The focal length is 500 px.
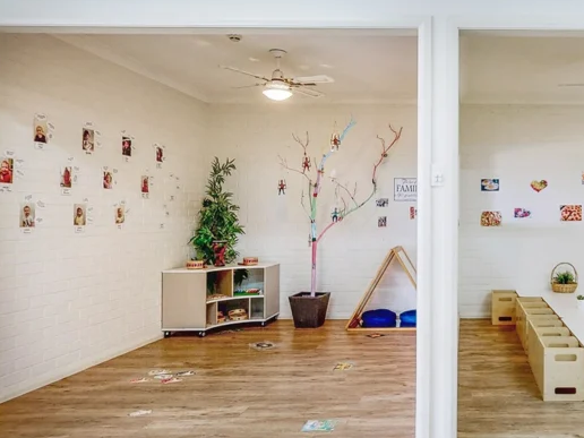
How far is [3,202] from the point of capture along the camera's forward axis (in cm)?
379

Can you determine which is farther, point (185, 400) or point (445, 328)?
point (185, 400)

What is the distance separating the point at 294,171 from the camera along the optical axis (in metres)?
6.03

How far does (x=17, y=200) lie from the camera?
3893 millimetres

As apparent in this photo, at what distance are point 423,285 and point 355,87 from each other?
10.8 feet

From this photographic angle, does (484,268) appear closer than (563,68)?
No

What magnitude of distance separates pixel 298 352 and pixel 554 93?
156 inches

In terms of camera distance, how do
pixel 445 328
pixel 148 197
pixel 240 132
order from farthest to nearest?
pixel 240 132, pixel 148 197, pixel 445 328

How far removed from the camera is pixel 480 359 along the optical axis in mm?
4099

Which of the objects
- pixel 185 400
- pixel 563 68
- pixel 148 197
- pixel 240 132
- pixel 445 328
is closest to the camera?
pixel 445 328

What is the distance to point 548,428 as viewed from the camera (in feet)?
8.81

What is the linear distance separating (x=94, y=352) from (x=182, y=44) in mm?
2663

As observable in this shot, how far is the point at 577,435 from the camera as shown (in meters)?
2.57

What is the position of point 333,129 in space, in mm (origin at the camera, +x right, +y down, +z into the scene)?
(529, -1069, 5914)

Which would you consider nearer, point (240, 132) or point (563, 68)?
point (563, 68)

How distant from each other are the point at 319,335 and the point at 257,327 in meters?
0.80

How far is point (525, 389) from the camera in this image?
333cm

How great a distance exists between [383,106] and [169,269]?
3015mm

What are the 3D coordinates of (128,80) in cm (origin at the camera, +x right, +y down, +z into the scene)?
(-146, -128, 490)

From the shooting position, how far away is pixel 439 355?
8.16 feet

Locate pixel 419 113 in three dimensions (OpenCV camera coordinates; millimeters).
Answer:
(665, -542, 2476)

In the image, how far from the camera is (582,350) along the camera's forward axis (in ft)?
10.2

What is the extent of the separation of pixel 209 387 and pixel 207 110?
3484 millimetres
